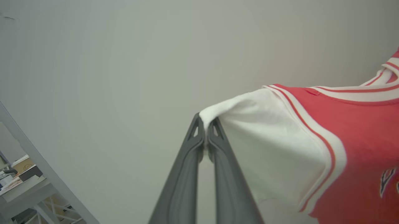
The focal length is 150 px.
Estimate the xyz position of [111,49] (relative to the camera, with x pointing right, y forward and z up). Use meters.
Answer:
(-0.154, 0.263, 0.103)

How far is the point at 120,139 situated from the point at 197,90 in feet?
0.60

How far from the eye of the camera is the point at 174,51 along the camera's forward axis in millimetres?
268

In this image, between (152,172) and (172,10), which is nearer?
(172,10)

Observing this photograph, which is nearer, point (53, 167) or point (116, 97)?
point (116, 97)

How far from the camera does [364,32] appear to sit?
0.887ft

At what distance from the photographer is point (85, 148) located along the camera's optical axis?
30.6cm

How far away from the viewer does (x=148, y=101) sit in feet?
0.94

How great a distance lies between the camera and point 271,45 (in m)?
0.27

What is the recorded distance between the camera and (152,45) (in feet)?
0.87

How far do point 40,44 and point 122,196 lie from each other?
36.4cm

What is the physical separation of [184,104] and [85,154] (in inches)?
9.23

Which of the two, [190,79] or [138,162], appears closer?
[190,79]

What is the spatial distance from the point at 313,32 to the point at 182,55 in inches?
9.52

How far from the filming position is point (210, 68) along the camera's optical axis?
10.92 inches

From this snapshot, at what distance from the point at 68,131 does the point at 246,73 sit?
37.0cm

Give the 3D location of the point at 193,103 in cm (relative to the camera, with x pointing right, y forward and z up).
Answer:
(-1.1, 29.1, 0.6)

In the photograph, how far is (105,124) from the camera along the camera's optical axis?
0.29 metres

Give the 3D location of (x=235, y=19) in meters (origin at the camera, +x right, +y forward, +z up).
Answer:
(0.063, 0.260, 0.153)

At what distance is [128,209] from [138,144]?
0.563ft

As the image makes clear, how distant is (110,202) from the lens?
1.110 feet
